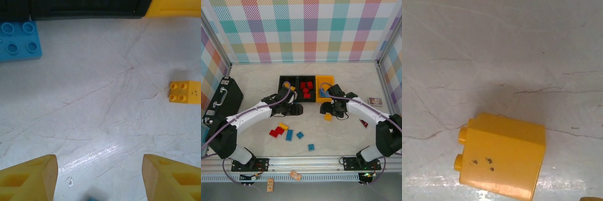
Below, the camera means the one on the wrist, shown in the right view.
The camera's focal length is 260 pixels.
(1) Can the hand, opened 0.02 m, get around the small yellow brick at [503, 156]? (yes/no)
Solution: No
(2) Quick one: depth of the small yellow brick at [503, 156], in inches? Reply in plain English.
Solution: The z-distance from the camera to the small yellow brick at [503, 156] is 5.0 in.
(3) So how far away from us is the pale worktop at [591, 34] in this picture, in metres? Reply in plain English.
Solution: The camera sees the pale worktop at [591, 34] at a depth of 0.132 m.
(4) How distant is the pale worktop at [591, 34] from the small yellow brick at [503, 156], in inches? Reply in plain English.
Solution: The straight-line distance between the small yellow brick at [503, 156] and the pale worktop at [591, 34] is 3.0 in.
